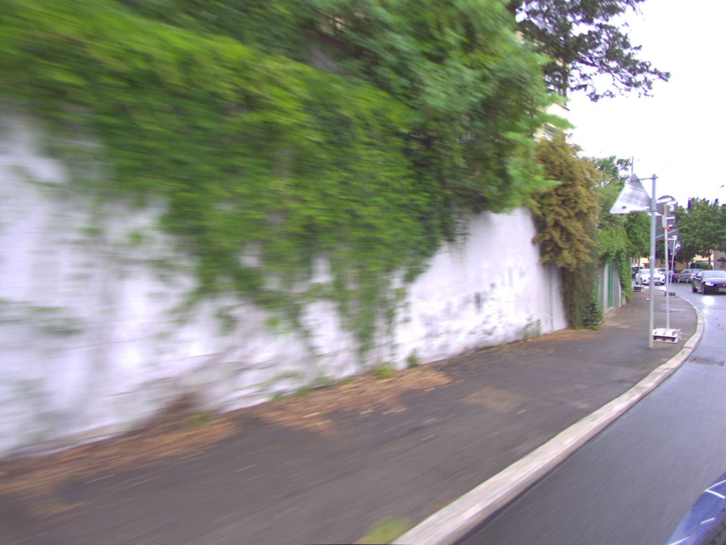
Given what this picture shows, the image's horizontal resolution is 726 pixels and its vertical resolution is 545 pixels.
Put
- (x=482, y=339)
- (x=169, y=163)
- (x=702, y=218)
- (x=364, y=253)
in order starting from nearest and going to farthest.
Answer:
(x=169, y=163) → (x=364, y=253) → (x=482, y=339) → (x=702, y=218)

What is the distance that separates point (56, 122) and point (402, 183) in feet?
12.5

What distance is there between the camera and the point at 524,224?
8888 mm

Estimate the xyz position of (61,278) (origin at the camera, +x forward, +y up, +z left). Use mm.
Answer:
(3202, -38, 2154)

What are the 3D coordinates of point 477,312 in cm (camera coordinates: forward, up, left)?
(737, -63, -186)

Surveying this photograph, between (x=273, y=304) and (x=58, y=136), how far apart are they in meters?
2.16

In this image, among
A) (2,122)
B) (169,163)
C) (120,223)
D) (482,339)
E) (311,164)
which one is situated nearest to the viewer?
(2,122)

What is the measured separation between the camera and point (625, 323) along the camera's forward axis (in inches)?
474

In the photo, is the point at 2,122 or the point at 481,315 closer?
the point at 2,122

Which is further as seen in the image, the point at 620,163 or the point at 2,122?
the point at 620,163

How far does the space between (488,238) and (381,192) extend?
9.61 feet

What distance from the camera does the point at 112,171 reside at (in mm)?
3406

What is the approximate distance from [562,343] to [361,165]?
5575 mm

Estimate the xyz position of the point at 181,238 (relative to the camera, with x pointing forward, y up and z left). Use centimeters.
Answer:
(384, 28, 155)

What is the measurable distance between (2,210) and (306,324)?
2.70m

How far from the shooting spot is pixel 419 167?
588 cm

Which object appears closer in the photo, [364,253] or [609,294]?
[364,253]

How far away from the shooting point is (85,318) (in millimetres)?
3290

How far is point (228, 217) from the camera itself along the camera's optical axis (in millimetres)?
4120

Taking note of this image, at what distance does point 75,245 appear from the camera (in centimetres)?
317

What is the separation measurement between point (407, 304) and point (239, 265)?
8.40ft

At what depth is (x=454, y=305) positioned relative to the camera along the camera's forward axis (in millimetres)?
6880

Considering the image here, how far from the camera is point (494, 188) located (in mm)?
7278
